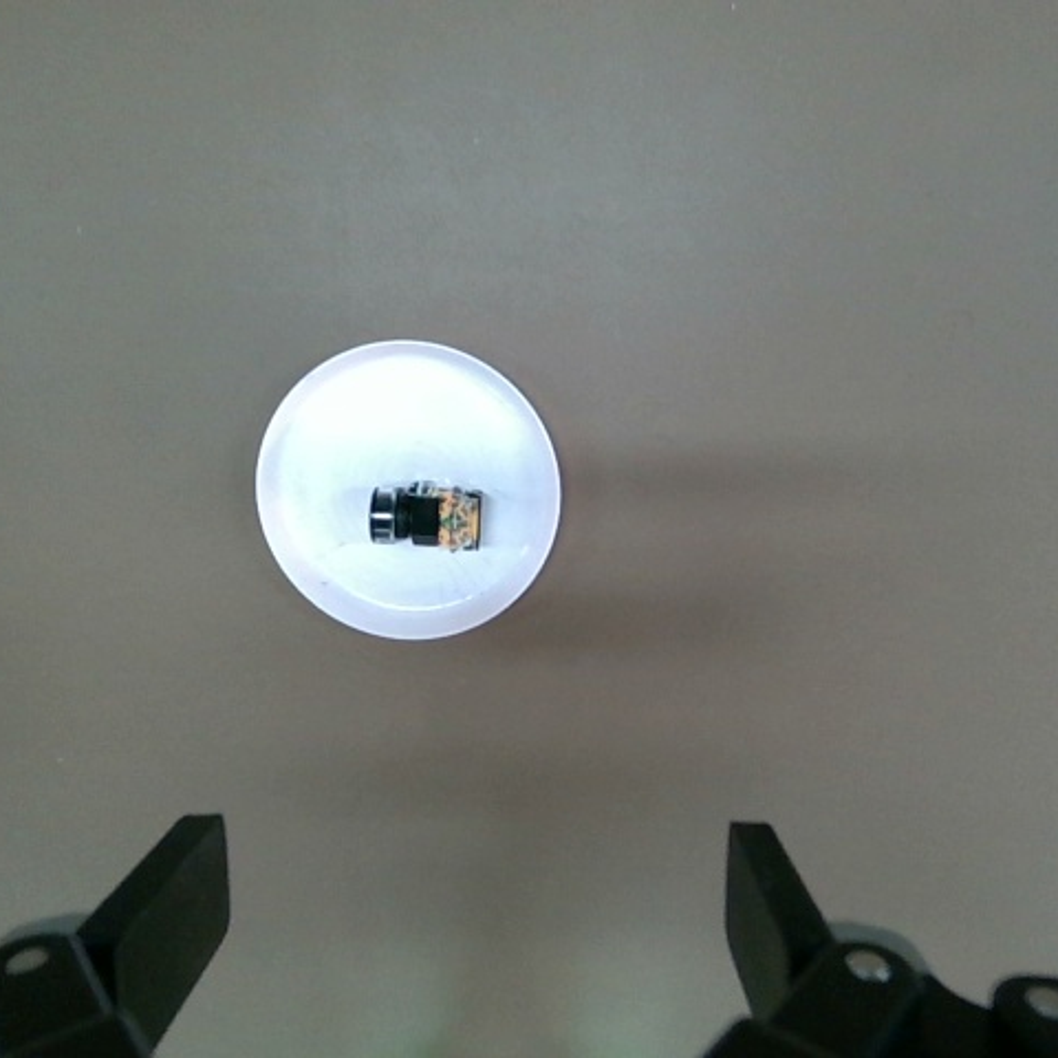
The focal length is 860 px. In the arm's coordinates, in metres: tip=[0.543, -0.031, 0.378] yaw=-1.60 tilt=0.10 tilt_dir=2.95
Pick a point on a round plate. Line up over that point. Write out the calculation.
Round plate: at (391, 413)
Where the gripper would land: (526, 503)
Gap right in the image ≈ -0.082 m
Gap up in the image ≈ 0.057 m
Image right, in the arm's axes = (cos(yaw), sin(yaw)) = (cos(-1.60), sin(-1.60)) = (-0.029, -1.000)
Image up, in the arm's axes = (-sin(yaw), cos(yaw)) = (1.000, -0.029)
Move = gap right · image right + gap up · image up = -0.082 · (-0.029, -1.000) + 0.057 · (1.000, -0.029) = (0.059, 0.080) m
Goal = tip + move = (0.543, -0.031) + (0.059, 0.080) = (0.602, 0.049) m
Distance to move = √(0.059² + 0.080²) = 0.099 m
Already lined up (within 0.02 m)? 0.099 ≥ 0.02, so no
